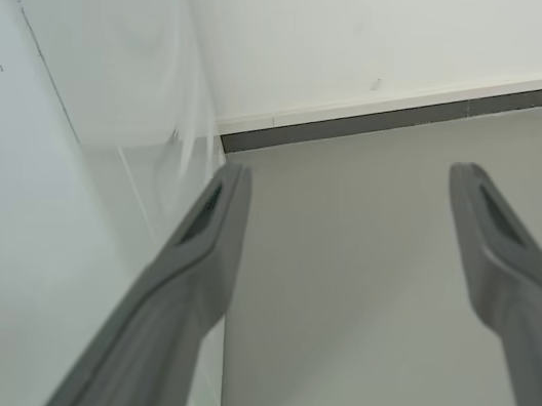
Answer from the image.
Operator: Next, the distance between the white skirting at <397, 100> and pixel <286, 143>. I need it in centimetres. Digits only.
Robot: 24.2
Operator: If you measured straight from pixel <439, 160> to pixel <463, 368> with a ruler, what would you get (centimetres)? Digits only.
Robot: 42.4
Operator: Need the farther of pixel <439, 160> and pixel <463, 368> from the camera.
Robot: pixel <439, 160>
Operator: How much is the distance from pixel <357, 151> to pixel <336, 145> (centimetres)? Digits only.
Robot: 5.1
Operator: Checking: how far is pixel <379, 236> from pixel <76, 195> (centimetres)? Digits only.
Robot: 55.4
Operator: For this image, determine the depth of the white skirting at <397, 100>. I need it in centimetres. Digits only.
Robot: 96.9
Operator: If I'm looking through this camera, how far away is pixel <379, 236> (centimetres)? Digits only.
Robot: 80.9
Operator: Estimate how far from the lens pixel <76, 195> is. I need it in centimetres. Digits only.
Robot: 34.4
